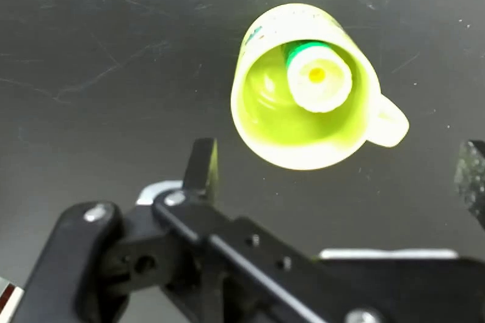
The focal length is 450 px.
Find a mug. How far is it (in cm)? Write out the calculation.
Location: (300, 156)
Edges: (241, 137), (365, 56)
Span in pixels = sqrt((365 - 241)^2 + (137 - 56)^2) = 148 px
Physical span ≈ 8.4 cm
Depth = focal length * physical span / span in pixels = 450 * 8.4 / 148 = 25.5 cm
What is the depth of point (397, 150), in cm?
37.9
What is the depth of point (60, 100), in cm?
36.4
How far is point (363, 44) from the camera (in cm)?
34.2
